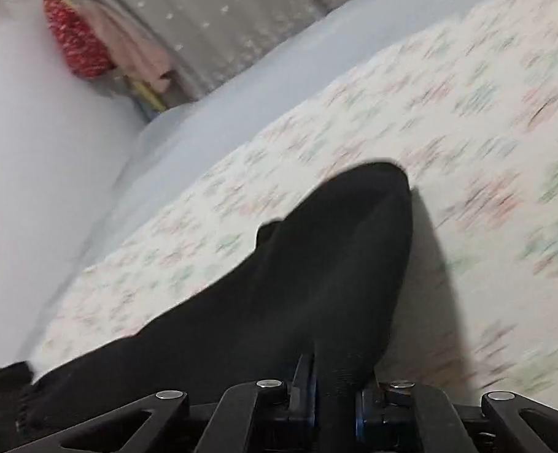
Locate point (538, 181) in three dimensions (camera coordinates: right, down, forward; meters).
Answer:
(0.150, -0.028, 0.237)

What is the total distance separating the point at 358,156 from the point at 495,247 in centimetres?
19.0

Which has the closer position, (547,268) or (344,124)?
(547,268)

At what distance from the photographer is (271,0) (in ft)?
6.649

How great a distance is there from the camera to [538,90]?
0.288 metres

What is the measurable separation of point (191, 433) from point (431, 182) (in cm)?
26.7

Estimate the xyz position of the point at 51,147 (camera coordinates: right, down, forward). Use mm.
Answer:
(-1043, -366, 1899)

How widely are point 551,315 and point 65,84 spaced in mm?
2389

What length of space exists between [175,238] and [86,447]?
1.557ft

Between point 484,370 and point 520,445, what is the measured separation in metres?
0.134

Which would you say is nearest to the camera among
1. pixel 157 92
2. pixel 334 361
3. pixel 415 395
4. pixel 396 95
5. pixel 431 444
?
pixel 431 444

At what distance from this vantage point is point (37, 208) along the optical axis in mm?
1732

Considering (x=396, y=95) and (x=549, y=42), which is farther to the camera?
(x=396, y=95)

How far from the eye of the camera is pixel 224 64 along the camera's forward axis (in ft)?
7.187

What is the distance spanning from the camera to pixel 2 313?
4.822 ft

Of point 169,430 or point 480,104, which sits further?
point 480,104

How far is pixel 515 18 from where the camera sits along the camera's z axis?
1.286 ft

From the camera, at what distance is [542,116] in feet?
0.880

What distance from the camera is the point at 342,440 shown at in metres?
0.120

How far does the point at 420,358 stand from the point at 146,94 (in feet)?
7.633

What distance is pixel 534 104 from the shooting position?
0.281m

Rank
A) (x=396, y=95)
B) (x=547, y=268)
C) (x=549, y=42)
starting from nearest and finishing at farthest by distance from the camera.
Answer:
(x=547, y=268), (x=549, y=42), (x=396, y=95)

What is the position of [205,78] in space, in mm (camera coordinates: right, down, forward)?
(-385, -744, 2228)
